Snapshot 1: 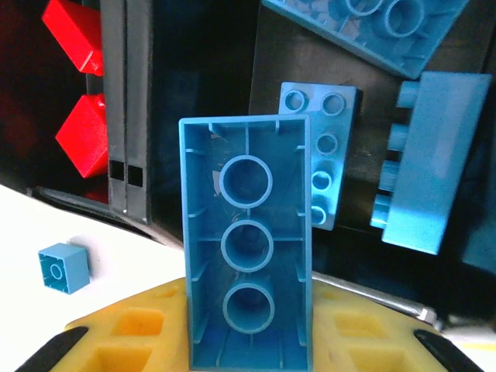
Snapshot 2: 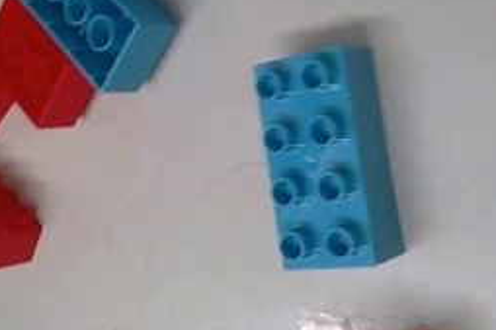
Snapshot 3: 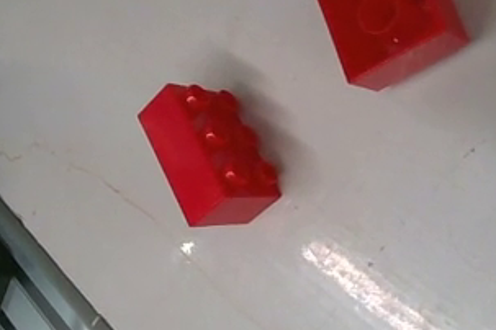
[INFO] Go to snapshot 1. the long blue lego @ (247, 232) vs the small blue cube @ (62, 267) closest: long blue lego
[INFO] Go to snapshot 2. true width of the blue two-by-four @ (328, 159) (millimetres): 35
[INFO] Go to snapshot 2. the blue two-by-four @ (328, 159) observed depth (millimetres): 221
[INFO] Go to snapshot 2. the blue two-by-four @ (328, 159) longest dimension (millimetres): 62
